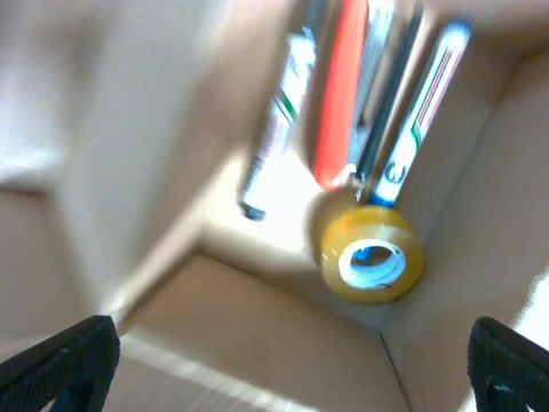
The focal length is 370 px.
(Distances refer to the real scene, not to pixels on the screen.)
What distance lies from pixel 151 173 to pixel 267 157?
7.4 centimetres

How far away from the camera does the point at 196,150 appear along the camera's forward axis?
232mm

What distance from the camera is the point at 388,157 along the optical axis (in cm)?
21.8

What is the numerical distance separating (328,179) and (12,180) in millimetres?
204

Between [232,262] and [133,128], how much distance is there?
10.4 cm

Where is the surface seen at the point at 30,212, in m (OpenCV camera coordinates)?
(-0.160, 0.004, 0.247)

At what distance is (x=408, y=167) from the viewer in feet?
0.683

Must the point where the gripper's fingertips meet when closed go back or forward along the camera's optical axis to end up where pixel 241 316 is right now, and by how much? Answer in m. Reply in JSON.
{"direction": "forward", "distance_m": 0.105}

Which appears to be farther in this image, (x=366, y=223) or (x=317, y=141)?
(x=317, y=141)

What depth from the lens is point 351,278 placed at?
0.212 meters

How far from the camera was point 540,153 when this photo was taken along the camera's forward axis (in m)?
0.165

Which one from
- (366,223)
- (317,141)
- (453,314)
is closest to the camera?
(453,314)

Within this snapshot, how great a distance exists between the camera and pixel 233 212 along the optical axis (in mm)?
236

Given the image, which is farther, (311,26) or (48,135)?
(48,135)

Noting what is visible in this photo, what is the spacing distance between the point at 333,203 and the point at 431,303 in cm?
8.0

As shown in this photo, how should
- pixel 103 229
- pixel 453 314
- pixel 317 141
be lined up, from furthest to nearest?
1. pixel 103 229
2. pixel 317 141
3. pixel 453 314

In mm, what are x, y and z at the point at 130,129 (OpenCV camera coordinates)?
(-89, -47, 233)

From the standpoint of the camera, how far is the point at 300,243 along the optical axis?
236 millimetres

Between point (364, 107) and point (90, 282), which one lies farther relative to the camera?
point (90, 282)

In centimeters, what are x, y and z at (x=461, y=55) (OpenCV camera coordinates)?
(10.5, -8.4, 20.3)

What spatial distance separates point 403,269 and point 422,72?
11.3 centimetres

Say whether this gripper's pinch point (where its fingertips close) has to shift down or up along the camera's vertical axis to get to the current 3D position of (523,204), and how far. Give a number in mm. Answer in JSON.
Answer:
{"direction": "up", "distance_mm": 35}

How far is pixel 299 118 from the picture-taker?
0.720 ft

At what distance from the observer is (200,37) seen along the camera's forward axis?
0.724ft

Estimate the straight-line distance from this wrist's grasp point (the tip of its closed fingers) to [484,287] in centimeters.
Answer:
11.8

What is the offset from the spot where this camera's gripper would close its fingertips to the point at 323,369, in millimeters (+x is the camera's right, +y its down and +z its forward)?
(22, 48, 91)

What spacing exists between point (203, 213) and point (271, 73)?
0.096 meters
